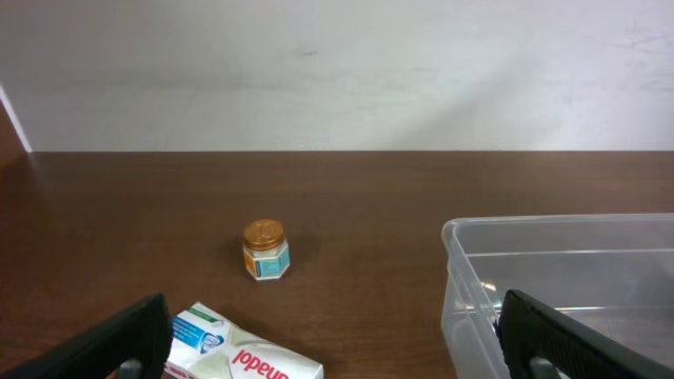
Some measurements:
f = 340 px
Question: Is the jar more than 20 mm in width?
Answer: Yes.

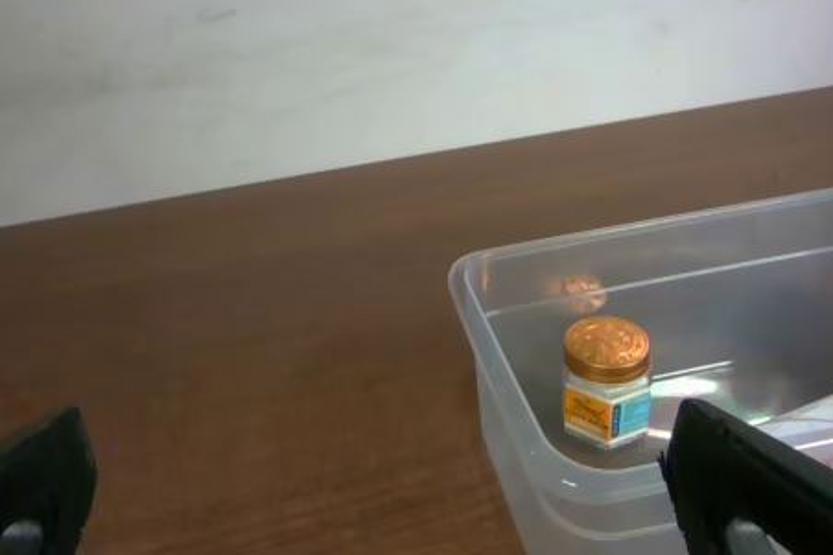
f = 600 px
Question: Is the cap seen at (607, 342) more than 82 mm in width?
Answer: No.

